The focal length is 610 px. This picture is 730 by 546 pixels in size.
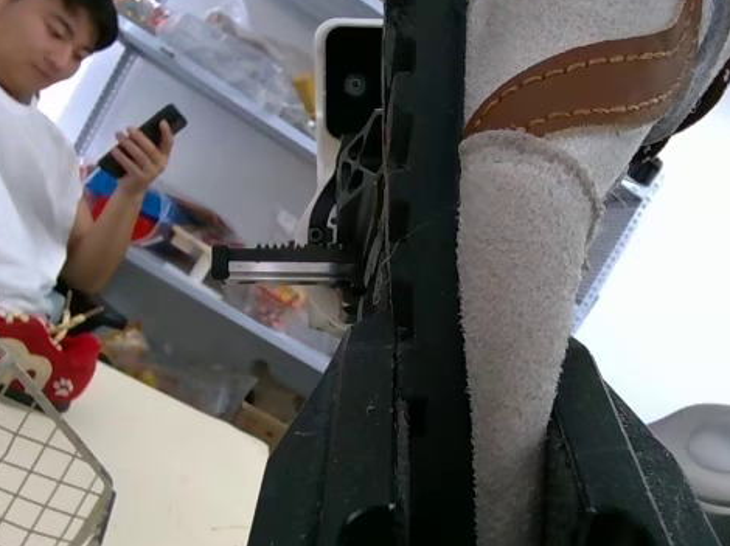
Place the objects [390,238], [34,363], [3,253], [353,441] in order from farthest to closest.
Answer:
[3,253] → [34,363] → [390,238] → [353,441]

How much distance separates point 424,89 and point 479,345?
0.040 meters

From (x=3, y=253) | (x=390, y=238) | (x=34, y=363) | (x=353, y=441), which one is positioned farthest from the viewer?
(x=3, y=253)

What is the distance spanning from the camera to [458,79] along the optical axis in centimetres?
8.6

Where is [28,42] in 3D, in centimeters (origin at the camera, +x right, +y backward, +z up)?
(-54.0, -100.9, 37.1)

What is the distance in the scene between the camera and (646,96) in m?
0.076

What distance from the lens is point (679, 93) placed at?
0.082 metres

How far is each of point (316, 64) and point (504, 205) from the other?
17.2 centimetres

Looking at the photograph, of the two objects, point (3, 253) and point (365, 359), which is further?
point (3, 253)

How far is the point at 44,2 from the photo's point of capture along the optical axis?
3.294 ft

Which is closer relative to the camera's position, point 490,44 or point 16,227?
point 490,44

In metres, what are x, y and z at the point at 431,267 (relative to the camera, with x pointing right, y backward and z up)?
(0.008, -0.077, 0.001)

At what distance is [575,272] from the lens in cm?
7.1

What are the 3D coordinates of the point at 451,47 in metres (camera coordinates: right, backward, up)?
(0.012, -0.087, 0.032)

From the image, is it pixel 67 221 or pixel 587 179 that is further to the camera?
pixel 67 221

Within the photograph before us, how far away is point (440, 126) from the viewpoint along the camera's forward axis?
0.084 m

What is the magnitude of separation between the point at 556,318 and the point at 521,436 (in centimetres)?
1.3

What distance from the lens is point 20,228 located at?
984 millimetres

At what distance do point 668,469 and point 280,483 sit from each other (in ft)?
0.129

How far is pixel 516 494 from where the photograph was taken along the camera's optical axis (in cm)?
6.3

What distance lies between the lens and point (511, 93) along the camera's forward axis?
0.264ft

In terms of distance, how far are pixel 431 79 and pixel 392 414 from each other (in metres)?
0.049
